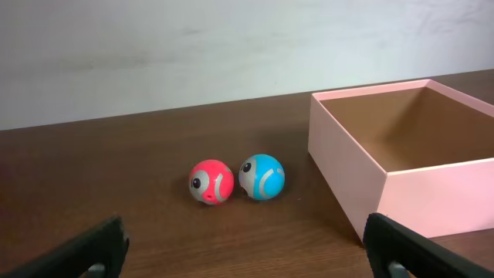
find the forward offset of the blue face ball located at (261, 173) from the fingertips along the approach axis 7.2 inches
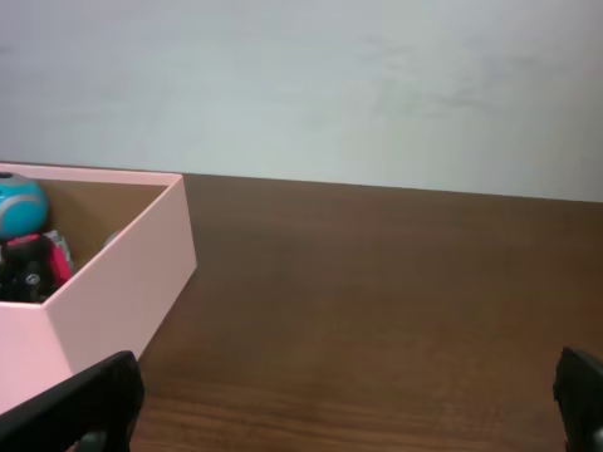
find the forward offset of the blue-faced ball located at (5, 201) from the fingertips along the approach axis 9.6 inches
